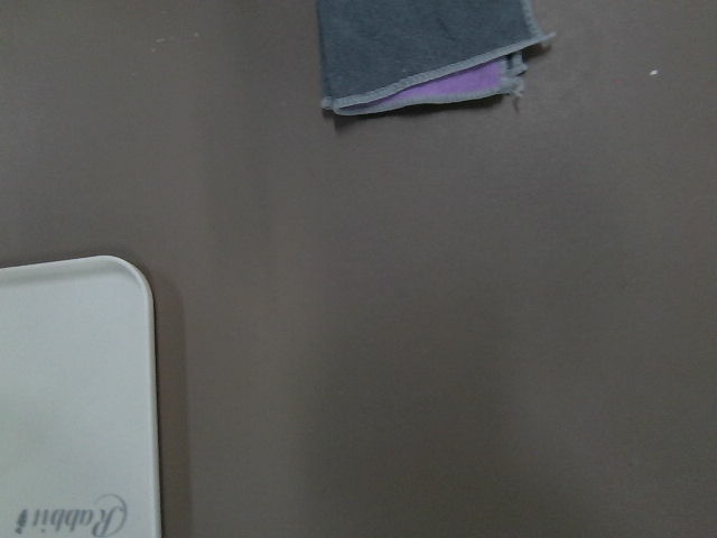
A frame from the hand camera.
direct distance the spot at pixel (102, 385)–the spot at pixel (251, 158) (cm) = 18
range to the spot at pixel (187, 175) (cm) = 35
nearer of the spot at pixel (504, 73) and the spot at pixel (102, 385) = spot at pixel (504, 73)
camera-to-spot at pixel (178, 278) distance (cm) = 35
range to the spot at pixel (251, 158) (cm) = 34
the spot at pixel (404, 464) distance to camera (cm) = 31
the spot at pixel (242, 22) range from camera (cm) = 35
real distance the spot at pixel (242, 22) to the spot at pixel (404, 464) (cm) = 30
